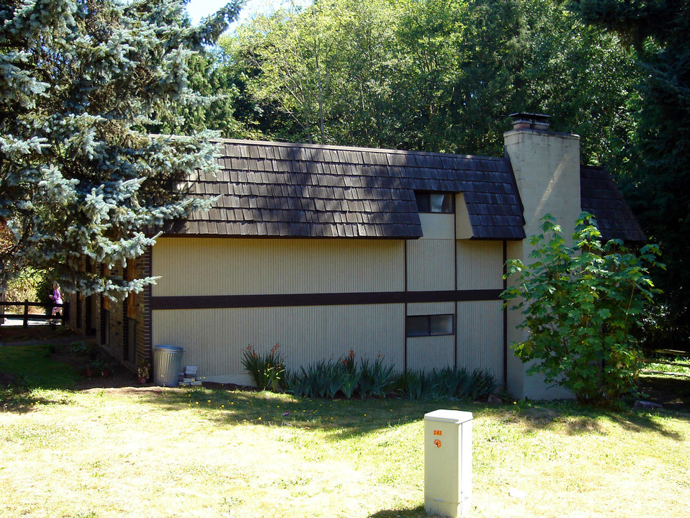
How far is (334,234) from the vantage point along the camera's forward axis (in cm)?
1327

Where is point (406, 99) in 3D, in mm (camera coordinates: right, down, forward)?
(2918, -7560, 30312)

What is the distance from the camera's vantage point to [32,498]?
6.23m

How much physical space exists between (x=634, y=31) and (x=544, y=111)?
11803 millimetres

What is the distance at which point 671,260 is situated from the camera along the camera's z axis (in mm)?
17312

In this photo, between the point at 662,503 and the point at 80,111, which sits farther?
the point at 80,111

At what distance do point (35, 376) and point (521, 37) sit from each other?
961 inches

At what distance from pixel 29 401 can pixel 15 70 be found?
4952 mm

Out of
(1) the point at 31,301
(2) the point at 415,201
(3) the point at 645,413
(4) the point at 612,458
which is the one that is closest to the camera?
(4) the point at 612,458

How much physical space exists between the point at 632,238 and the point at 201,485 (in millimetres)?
13249

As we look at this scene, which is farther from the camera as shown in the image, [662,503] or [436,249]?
[436,249]

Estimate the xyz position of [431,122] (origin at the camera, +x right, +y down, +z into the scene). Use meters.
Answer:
(4.08, -6.47, 30.31)

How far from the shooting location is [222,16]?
1136cm

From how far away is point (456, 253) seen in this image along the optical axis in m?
15.6

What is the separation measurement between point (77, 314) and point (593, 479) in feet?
57.7

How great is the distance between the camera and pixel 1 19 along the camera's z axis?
31.1 feet

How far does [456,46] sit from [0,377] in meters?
26.8

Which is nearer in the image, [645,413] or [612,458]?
[612,458]

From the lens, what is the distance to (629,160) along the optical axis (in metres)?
21.0

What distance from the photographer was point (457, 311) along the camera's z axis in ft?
51.2

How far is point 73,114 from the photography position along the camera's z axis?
31.3ft

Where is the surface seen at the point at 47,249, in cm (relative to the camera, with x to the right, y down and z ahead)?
(-456, -15, 982)

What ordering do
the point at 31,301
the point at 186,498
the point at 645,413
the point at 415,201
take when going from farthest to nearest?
1. the point at 31,301
2. the point at 415,201
3. the point at 645,413
4. the point at 186,498
